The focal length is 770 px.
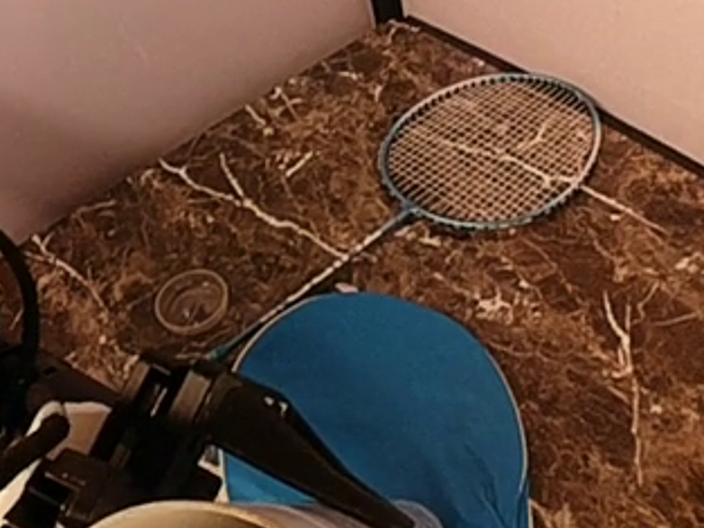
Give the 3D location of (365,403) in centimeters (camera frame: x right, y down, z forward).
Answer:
(1.1, 10.5, 58.0)

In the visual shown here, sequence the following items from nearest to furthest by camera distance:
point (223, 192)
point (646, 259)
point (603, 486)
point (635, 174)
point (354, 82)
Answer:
point (603, 486)
point (646, 259)
point (635, 174)
point (223, 192)
point (354, 82)

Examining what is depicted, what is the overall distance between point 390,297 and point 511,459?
17.8cm

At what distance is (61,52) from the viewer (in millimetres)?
735

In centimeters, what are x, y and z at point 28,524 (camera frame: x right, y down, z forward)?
(-7.1, 6.1, 15.7)

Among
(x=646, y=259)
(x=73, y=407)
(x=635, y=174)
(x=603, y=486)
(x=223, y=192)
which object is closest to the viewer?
(x=73, y=407)

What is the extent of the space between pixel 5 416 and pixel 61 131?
0.60 meters

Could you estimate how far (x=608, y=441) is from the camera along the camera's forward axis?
0.53 metres

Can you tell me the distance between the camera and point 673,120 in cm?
70.8

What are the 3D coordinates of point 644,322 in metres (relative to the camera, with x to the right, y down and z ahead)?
(0.234, 0.049, 0.588)

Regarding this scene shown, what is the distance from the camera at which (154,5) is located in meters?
0.78

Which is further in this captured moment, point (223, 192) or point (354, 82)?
point (354, 82)

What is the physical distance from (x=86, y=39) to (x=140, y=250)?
9.19 inches

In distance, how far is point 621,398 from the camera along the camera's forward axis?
21.62 inches

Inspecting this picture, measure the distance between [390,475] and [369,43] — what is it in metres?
0.55

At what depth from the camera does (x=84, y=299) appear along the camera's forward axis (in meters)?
0.70

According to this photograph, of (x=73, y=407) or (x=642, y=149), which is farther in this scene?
(x=642, y=149)

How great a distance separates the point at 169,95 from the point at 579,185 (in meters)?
0.47

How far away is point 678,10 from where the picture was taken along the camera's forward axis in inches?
24.69

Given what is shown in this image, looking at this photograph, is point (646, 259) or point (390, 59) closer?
point (646, 259)

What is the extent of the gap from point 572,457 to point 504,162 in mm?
309

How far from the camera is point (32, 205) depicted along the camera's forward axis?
2.654ft

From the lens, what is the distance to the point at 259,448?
0.766ft
